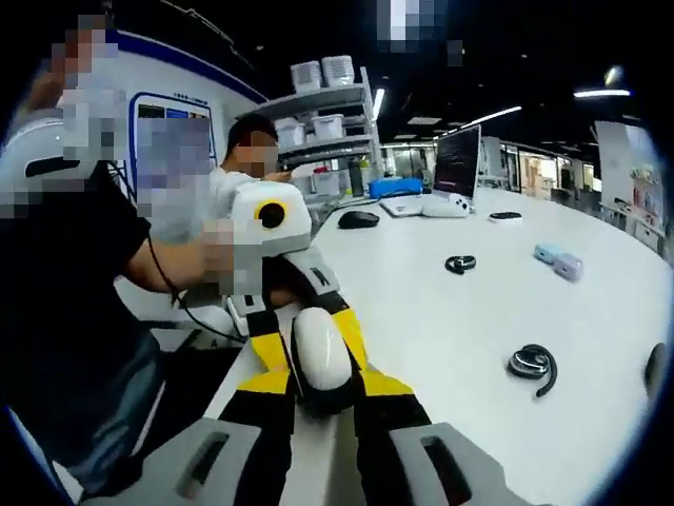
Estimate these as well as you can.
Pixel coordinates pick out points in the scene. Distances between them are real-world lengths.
| Distance (pixel 220,142, pixel 289,304) | 88.6 inches |
| spatial distance pixel 464,417 to pixel 492,181 | 249.0 inches |
| closer to camera (pixel 289,304 vs pixel 356,346) | pixel 356,346 |
| dist pixel 356,346 to pixel 324,359 | 1.7 inches |
| more remote of pixel 145,277 and pixel 492,181 | pixel 492,181 |
| pixel 324,359 observed depth | 4.1 inches |
